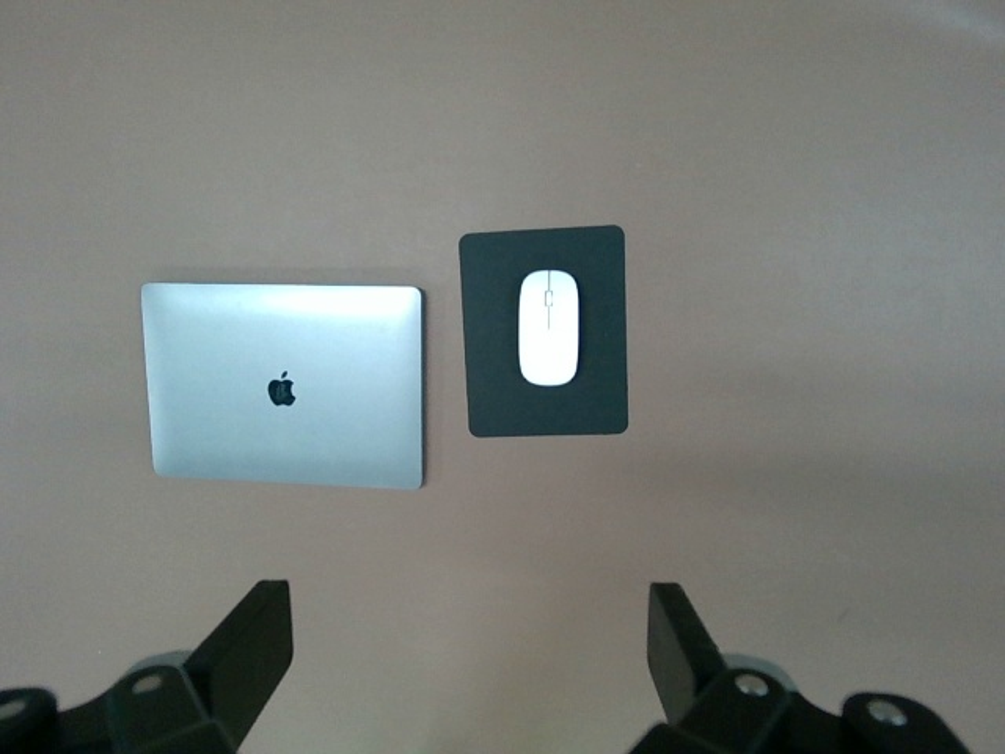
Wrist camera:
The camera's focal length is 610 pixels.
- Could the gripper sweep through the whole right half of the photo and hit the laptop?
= no
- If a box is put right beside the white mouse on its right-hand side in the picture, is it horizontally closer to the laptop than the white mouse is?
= no
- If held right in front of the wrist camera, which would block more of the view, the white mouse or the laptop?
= the laptop
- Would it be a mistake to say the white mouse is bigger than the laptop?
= yes
